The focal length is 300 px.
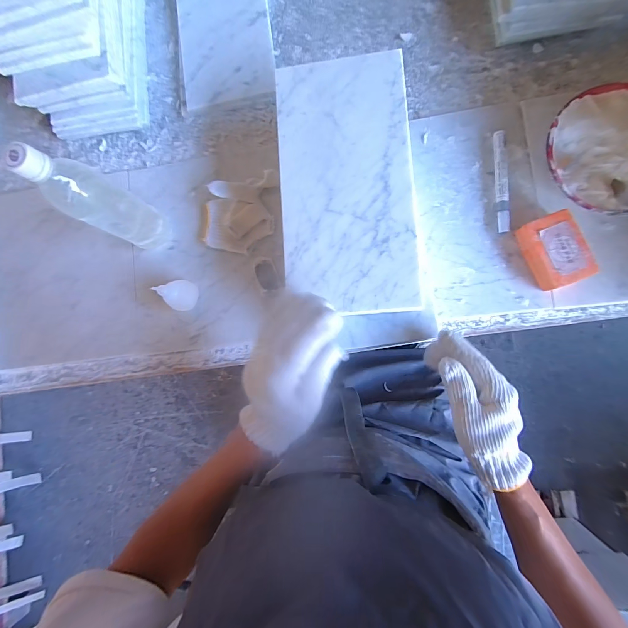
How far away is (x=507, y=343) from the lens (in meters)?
1.173

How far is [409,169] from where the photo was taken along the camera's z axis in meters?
0.351

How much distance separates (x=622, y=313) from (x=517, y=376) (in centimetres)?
82.9

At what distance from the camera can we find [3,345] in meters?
0.501

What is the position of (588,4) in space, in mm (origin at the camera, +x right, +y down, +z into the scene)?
(368, -415, 408)

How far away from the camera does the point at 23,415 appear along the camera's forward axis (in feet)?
4.584

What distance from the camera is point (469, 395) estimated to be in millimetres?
310

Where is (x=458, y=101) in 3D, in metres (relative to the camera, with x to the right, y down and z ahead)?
(0.219, -0.322, 0.461)

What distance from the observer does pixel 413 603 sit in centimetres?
17.0

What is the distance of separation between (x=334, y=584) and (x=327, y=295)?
24.2cm

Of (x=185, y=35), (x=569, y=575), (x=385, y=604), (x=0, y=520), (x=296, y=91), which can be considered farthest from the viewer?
(x=0, y=520)

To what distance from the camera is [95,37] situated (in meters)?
0.421

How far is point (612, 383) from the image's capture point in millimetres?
1067

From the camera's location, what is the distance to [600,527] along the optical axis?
98.0cm

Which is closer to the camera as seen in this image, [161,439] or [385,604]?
[385,604]

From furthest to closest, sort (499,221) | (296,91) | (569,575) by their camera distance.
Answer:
(499,221) → (296,91) → (569,575)

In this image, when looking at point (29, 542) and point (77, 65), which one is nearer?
point (77, 65)

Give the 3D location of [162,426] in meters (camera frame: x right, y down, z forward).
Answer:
(-0.647, 0.481, 1.297)

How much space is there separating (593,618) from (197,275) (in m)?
0.576

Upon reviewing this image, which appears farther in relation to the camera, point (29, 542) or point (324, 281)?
point (29, 542)

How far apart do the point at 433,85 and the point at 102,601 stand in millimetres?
708

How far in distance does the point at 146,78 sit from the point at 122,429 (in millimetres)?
1326

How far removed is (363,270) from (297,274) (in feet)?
0.244
